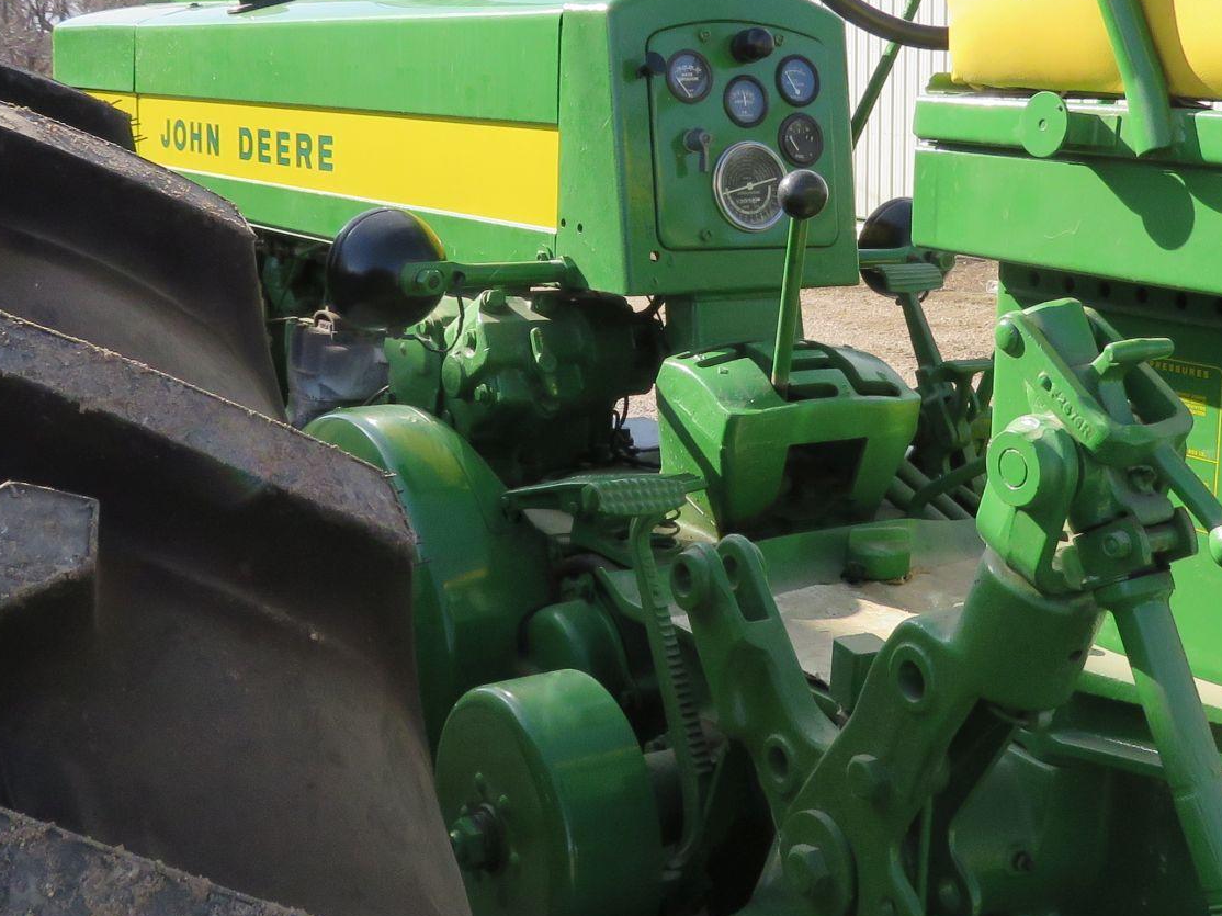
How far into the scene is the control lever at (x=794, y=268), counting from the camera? About 6.0 feet.
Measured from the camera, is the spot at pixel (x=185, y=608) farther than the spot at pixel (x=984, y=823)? No.
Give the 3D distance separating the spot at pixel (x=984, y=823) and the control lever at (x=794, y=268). About 1.9 feet.
